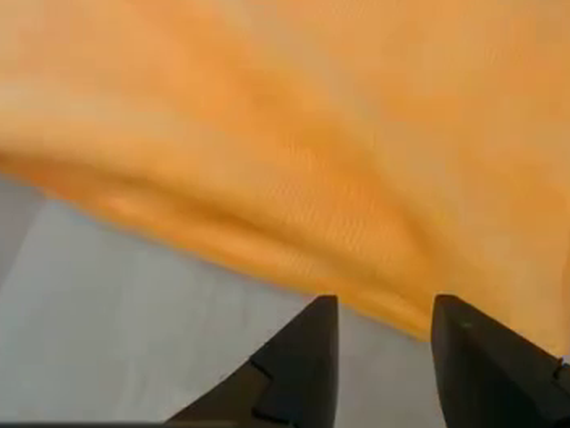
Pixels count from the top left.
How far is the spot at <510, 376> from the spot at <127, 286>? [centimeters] 15.8
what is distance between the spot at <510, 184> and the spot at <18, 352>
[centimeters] 18.7
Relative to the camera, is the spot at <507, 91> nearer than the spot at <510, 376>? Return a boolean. false
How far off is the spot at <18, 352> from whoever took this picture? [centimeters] 19.9
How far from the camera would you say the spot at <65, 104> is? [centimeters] 21.3
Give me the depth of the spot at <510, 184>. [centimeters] 17.3
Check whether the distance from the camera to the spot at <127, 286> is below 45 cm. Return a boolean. true
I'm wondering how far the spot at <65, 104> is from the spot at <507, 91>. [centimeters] 16.7
